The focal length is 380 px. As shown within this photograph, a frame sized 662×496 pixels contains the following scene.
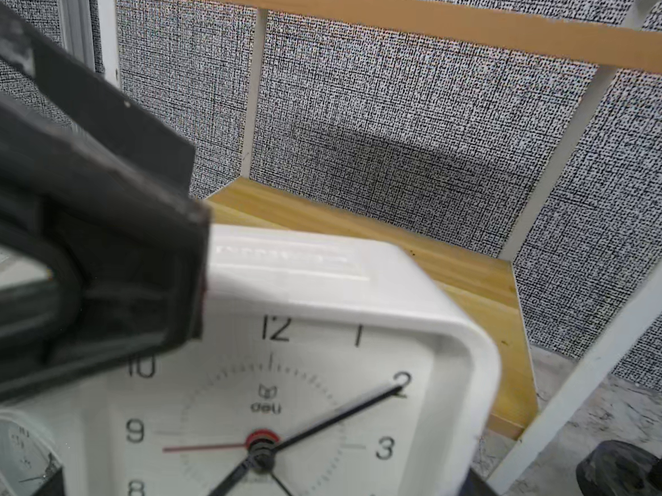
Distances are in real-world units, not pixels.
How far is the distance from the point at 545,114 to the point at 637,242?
191 millimetres

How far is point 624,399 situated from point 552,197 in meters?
0.251

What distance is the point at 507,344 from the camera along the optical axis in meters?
0.296

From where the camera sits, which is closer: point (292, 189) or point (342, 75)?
point (342, 75)

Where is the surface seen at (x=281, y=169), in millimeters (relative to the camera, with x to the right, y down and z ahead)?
(-92, -128, 669)

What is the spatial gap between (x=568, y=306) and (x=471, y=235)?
0.159 meters

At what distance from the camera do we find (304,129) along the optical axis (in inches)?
25.01

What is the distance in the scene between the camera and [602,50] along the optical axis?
163mm

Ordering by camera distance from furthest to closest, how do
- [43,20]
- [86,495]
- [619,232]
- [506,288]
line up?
[43,20] → [619,232] → [506,288] → [86,495]

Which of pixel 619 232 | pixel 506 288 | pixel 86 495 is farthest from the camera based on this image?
pixel 619 232

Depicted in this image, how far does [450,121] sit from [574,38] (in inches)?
16.72

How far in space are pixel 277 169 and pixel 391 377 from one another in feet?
2.042

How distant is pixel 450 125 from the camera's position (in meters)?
0.574

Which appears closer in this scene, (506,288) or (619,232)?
(506,288)

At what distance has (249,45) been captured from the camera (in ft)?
1.998

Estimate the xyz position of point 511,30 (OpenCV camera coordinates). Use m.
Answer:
(0.066, -0.077, 0.165)

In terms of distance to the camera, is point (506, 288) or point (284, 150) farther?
point (284, 150)

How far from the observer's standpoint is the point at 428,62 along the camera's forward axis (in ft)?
1.817

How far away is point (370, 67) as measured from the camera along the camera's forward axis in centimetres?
57.6

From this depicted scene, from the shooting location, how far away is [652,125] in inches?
20.35

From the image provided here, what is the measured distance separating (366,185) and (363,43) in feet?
0.616

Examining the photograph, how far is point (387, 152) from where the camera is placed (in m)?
0.611

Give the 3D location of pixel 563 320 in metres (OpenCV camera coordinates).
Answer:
(0.322, 0.100, 0.619)
